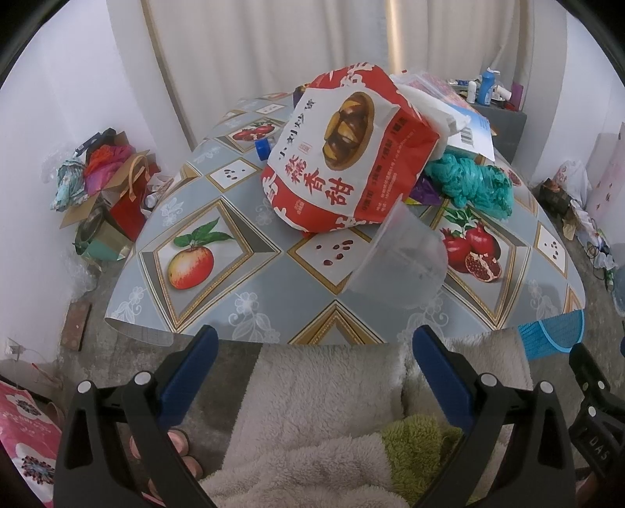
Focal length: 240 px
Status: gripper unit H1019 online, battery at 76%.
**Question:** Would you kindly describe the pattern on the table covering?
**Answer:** Fruit pictures in diamond-shaped frames

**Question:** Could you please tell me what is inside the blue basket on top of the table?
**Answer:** The blue basket is actually on the floor beside the table, not on top of it.

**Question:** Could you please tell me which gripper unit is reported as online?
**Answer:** Unit H1019

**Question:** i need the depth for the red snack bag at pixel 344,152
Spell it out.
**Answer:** eighteen centimetres

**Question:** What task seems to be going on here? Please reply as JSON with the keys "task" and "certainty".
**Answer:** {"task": "handling or tidying items on a cluttered table", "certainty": "low"}

